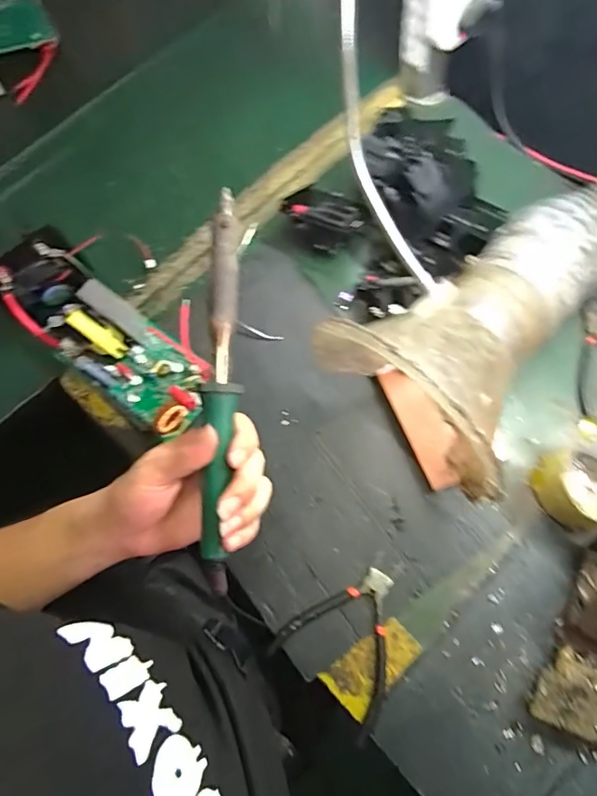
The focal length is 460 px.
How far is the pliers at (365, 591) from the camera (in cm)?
44.1
